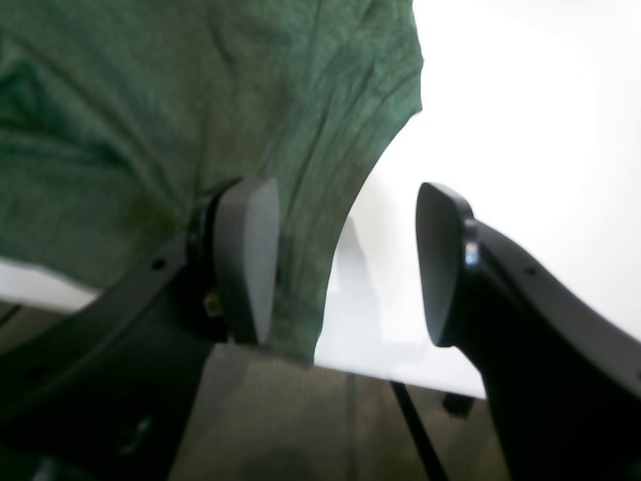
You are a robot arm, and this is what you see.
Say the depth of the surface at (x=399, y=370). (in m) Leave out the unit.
0.235

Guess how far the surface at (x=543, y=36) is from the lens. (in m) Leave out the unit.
0.189

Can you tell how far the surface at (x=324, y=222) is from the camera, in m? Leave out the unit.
0.200

